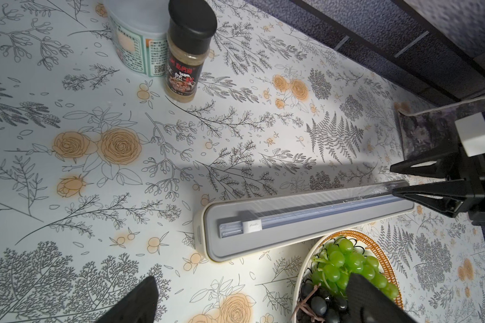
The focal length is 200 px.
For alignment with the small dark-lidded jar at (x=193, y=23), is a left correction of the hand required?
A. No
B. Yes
B. Yes
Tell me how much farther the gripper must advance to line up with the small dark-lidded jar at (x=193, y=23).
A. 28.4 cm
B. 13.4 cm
B. 13.4 cm
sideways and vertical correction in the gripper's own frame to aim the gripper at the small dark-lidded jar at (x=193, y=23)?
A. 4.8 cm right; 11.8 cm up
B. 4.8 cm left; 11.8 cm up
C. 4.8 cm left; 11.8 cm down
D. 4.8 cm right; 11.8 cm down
B. 4.8 cm left; 11.8 cm up
